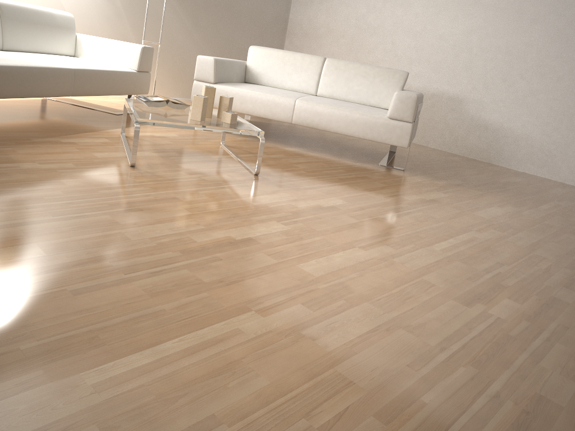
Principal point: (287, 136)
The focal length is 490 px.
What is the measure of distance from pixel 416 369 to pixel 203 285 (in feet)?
2.00

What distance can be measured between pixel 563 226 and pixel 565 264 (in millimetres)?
765

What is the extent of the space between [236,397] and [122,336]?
307mm

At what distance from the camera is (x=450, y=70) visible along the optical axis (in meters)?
5.13

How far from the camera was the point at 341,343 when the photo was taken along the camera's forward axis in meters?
1.23

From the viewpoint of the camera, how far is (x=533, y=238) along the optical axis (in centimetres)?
247

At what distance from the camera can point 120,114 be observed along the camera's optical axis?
157 inches

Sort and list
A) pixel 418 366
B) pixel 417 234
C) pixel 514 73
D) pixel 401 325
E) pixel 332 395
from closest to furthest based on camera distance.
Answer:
pixel 332 395
pixel 418 366
pixel 401 325
pixel 417 234
pixel 514 73

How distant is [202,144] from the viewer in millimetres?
3368

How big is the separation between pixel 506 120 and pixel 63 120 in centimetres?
391

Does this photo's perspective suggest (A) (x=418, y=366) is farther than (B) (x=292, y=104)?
No

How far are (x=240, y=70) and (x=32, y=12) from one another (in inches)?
66.1

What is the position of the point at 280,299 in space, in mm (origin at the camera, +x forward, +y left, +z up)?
(1399, 20, -464)

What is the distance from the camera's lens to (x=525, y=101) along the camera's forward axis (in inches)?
183

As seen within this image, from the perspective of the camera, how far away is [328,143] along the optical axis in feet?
14.3

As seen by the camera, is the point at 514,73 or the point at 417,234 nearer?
the point at 417,234

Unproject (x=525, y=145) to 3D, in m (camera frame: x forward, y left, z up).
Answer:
(4.64, -2.24, -0.08)

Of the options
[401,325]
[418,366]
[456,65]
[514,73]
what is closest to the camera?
[418,366]

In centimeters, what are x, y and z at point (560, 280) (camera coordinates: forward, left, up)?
(194, -108, -57)

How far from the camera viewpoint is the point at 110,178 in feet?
7.37

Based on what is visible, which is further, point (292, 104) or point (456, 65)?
point (456, 65)

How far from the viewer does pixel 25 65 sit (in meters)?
2.83

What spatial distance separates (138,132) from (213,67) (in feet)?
5.08
